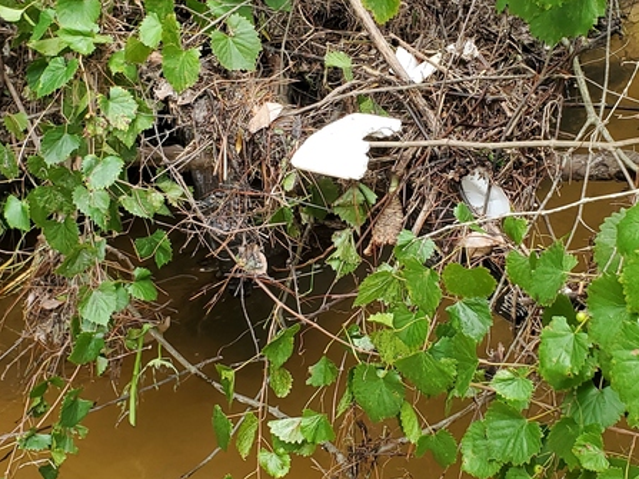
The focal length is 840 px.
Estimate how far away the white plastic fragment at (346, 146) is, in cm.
200.8
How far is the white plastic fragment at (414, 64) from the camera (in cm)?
232.6
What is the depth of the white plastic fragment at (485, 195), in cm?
218.6
